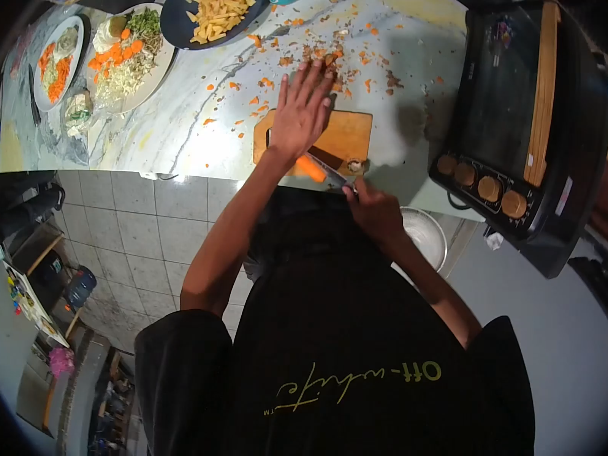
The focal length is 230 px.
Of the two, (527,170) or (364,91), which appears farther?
(364,91)

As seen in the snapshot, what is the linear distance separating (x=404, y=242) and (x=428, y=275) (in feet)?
0.23

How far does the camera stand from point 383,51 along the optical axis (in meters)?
0.35

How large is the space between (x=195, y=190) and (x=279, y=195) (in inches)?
40.29

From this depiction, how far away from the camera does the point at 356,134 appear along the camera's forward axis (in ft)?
1.42

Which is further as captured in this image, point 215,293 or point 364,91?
point 364,91

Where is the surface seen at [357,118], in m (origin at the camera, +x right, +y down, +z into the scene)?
(0.105, -0.219, 0.422)

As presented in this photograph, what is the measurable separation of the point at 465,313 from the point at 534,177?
253 mm

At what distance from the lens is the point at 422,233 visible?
130.3 centimetres

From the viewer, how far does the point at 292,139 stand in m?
0.36

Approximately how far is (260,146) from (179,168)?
0.625ft

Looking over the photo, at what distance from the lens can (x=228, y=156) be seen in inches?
17.49

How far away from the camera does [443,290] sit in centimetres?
33.8

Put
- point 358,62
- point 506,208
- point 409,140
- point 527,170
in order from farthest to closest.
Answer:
point 409,140 > point 358,62 > point 506,208 > point 527,170

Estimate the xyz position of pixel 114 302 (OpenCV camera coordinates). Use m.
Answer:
(-2.121, 0.818, 1.855)

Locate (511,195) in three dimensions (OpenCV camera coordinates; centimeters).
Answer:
(31.3, -4.9, 24.8)

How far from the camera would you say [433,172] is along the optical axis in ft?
1.59

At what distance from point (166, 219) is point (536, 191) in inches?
72.00

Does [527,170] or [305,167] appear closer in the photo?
[527,170]

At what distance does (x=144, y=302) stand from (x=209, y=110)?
230.2 centimetres

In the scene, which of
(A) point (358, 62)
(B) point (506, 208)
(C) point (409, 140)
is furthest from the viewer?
(C) point (409, 140)

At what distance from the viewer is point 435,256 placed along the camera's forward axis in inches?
47.89

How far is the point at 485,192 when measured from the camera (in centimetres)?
30.5
